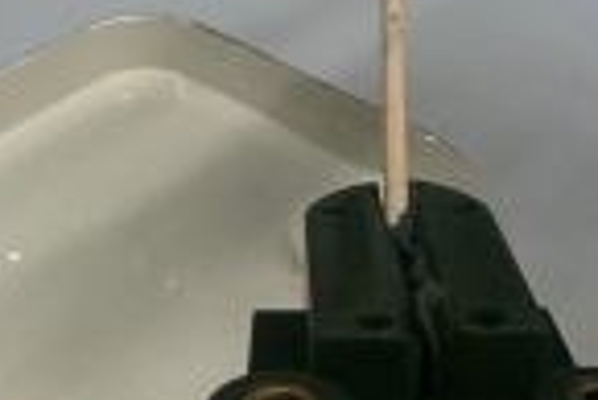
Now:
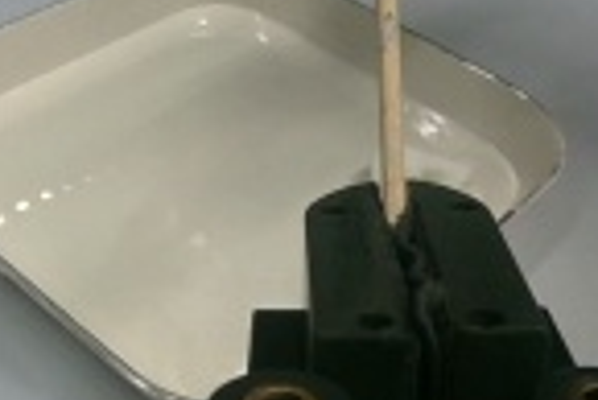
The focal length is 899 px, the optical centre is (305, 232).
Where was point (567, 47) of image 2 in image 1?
[496, 87]
